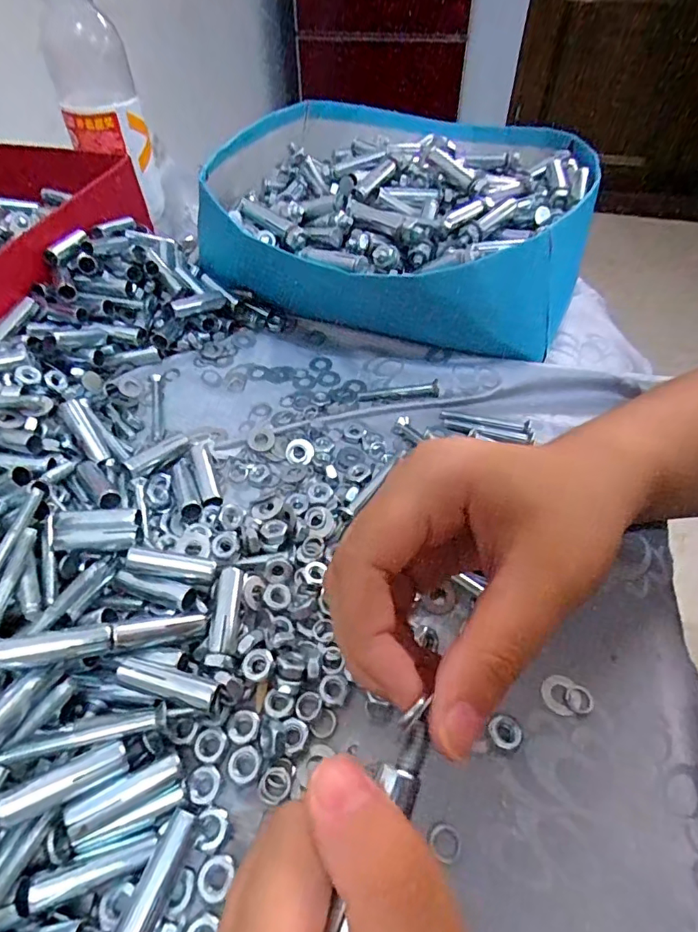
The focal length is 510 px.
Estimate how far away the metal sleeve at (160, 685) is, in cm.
20.1
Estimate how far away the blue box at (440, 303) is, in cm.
41.5
